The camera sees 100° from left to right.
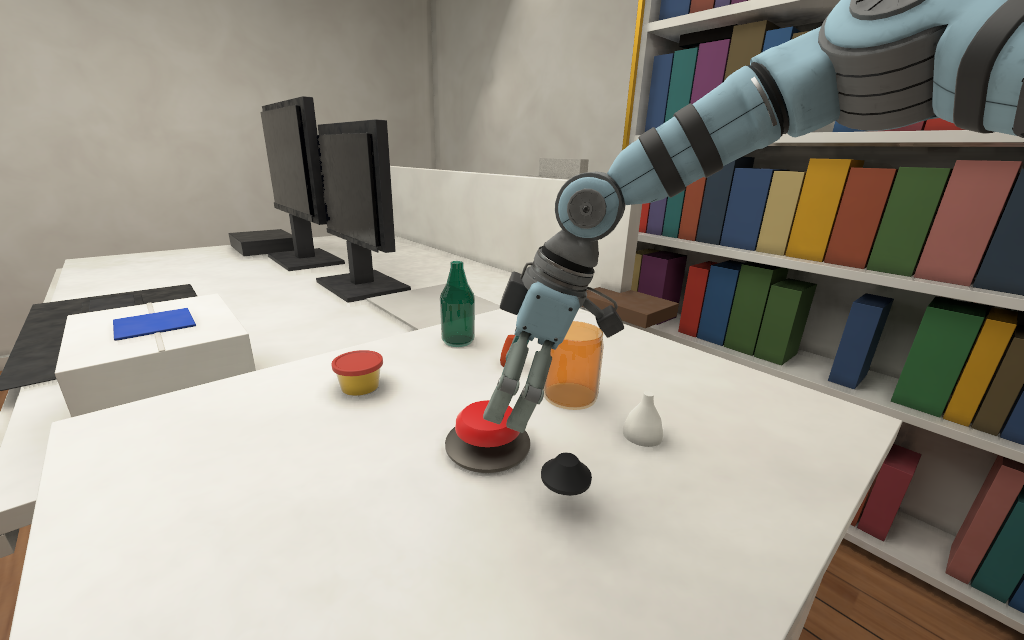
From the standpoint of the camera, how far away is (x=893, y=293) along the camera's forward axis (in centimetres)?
150.6

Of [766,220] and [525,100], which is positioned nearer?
[766,220]

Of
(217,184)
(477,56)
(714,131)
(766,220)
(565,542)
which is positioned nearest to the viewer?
(714,131)

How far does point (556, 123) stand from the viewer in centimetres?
290.2

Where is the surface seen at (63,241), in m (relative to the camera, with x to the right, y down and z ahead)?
(-2.715, -0.475, 2.619)

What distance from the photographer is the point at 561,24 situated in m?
2.71

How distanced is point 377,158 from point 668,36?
4.157 feet

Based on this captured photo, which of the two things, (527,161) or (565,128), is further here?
(527,161)

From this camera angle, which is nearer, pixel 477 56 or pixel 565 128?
pixel 565 128

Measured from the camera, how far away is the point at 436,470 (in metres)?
0.54

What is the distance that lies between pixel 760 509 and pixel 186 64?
374.9 centimetres

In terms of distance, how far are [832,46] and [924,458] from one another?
1.88 m

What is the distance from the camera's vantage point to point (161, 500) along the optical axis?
0.48 metres

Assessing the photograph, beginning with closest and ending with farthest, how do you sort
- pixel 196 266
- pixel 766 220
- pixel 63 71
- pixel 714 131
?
pixel 714 131 → pixel 766 220 → pixel 196 266 → pixel 63 71

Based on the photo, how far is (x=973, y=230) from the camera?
1.18 meters

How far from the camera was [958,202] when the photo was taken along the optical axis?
1.19 m

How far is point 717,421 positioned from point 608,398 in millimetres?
167

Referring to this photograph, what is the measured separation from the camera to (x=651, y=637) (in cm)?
36.1

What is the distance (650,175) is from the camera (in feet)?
1.23

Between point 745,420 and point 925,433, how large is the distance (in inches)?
55.32

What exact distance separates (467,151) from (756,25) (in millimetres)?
2573

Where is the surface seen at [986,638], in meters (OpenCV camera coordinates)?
(1.393, 0.935, 1.270)

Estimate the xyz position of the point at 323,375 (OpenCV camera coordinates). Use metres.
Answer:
(-0.333, 0.098, 0.765)
